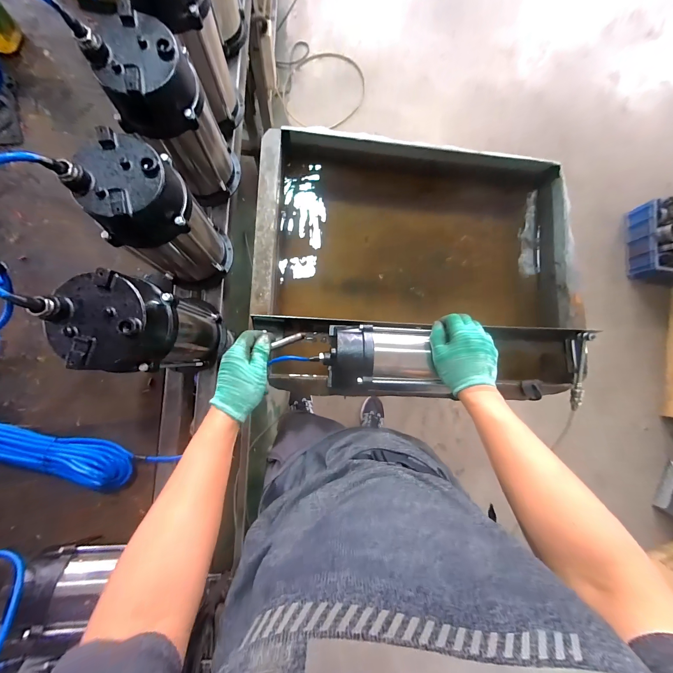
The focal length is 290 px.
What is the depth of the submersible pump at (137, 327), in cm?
45.1
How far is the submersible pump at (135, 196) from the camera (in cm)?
46.6
